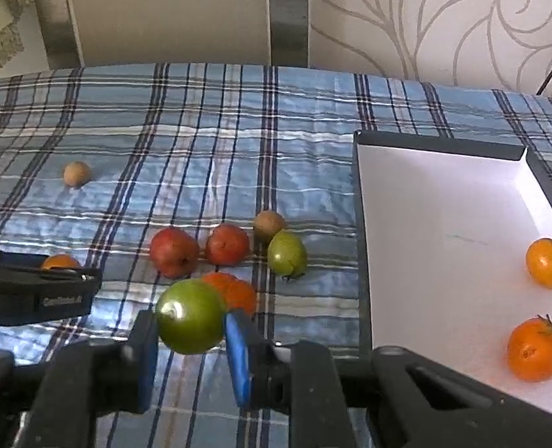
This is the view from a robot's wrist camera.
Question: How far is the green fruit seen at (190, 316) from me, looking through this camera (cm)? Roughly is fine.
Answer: 13 cm

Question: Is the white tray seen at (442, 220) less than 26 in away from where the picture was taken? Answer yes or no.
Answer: Yes

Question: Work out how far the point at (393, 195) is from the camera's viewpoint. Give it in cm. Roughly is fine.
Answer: 41 cm

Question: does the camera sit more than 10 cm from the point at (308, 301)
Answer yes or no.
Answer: Yes

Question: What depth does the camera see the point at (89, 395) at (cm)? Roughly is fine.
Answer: 7 cm

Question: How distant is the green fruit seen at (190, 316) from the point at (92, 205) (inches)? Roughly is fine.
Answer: 12 in

